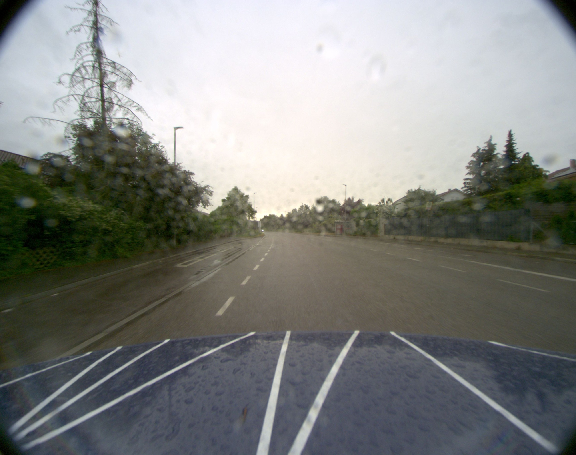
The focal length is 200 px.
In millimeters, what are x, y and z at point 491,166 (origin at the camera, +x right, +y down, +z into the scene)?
(19543, -6108, 19590)

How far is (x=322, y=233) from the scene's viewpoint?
40582mm

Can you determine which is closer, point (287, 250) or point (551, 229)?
point (551, 229)

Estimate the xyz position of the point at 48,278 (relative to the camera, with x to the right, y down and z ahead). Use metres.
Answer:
(-7.13, 1.44, 6.00)

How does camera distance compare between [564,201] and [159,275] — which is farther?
[564,201]

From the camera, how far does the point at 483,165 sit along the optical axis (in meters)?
19.7

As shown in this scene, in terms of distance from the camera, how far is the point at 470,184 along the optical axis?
21.3 metres

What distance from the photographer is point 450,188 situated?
219ft

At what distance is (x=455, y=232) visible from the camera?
46.5ft

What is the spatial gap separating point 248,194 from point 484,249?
46.9 m

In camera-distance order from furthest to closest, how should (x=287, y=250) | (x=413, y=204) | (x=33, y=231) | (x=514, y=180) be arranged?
1. (x=413, y=204)
2. (x=514, y=180)
3. (x=287, y=250)
4. (x=33, y=231)

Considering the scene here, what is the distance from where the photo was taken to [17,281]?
5.60m

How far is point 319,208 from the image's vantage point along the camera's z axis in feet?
245

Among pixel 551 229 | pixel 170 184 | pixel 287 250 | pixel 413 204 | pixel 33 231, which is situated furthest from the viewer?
pixel 413 204

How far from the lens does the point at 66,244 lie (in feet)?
22.9

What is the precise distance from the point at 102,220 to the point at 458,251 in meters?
17.7

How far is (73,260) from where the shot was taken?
7.28 meters

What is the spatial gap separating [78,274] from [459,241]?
1978 cm

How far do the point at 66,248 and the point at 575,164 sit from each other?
6030cm

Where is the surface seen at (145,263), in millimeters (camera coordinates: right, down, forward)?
(-6181, 1449, 8728)

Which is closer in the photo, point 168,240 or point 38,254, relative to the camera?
point 38,254

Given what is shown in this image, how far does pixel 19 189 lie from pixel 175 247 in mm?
8234

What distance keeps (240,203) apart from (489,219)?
43606 millimetres
